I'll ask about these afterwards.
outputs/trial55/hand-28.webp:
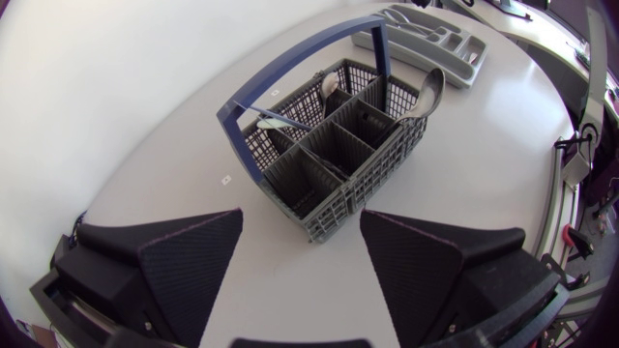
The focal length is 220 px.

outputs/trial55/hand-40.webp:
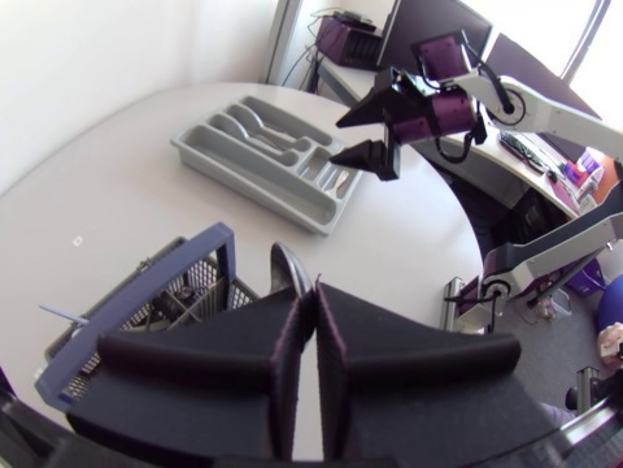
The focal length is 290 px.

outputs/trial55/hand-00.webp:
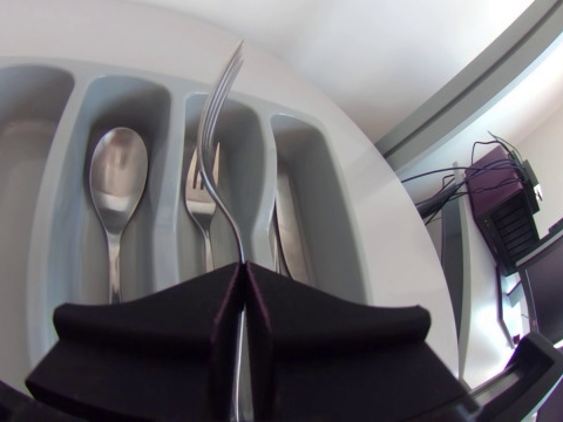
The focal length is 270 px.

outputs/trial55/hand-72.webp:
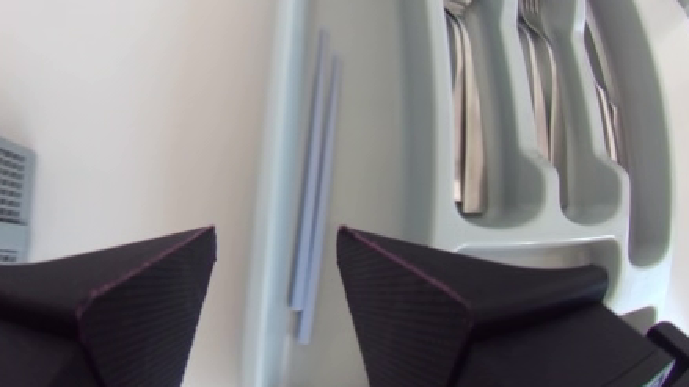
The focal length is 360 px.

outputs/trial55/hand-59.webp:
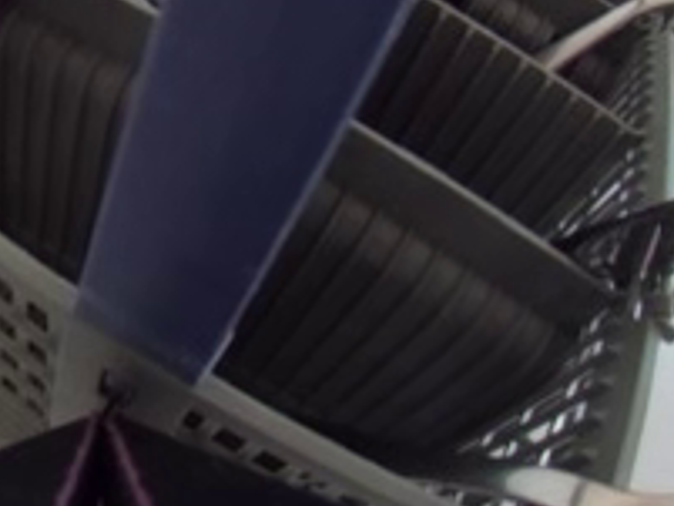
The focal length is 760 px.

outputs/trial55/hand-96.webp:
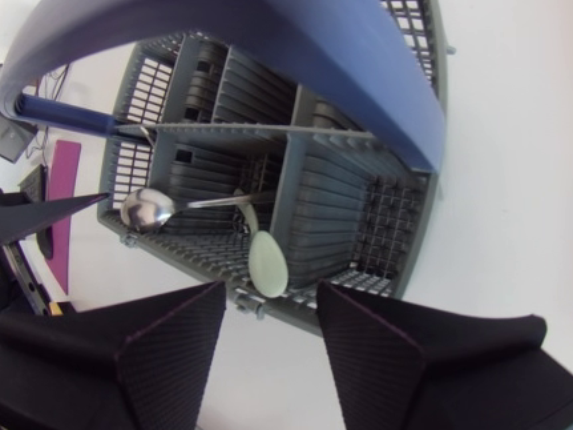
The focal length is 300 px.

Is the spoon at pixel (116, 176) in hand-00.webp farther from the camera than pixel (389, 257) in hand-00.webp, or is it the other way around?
pixel (389, 257) in hand-00.webp

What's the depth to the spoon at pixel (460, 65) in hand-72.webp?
223 mm

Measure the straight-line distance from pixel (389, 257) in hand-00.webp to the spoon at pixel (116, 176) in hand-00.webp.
297 mm

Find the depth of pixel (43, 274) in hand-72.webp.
45 mm

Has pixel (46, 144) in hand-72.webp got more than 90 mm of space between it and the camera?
yes

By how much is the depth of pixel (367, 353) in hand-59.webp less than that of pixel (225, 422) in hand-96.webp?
93 mm

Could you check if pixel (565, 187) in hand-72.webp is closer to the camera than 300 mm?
yes

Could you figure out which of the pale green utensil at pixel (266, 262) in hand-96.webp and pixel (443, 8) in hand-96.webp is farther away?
pixel (443, 8) in hand-96.webp

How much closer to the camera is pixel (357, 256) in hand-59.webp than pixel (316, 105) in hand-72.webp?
37 mm

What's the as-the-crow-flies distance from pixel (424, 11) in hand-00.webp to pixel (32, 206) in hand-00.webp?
677 mm

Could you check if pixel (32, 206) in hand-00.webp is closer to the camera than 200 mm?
yes

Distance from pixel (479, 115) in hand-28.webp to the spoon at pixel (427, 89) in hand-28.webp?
266 mm

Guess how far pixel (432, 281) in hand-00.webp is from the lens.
349 mm

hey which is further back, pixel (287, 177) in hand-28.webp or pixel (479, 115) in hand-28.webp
pixel (479, 115) in hand-28.webp

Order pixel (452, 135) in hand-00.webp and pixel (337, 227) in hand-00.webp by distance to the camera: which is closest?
pixel (337, 227) in hand-00.webp

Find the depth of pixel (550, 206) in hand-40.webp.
1389 mm

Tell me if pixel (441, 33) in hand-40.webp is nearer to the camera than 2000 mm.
yes

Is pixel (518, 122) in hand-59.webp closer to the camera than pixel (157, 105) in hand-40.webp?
yes

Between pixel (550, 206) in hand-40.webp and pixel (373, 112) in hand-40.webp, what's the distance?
1737 mm

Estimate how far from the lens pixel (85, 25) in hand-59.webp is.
166 mm

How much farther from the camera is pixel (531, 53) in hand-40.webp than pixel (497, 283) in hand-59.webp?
883 mm

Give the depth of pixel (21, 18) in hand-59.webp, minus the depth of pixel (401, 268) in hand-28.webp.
93 mm

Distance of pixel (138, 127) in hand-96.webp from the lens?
175 mm

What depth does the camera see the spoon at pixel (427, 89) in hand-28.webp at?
190 mm

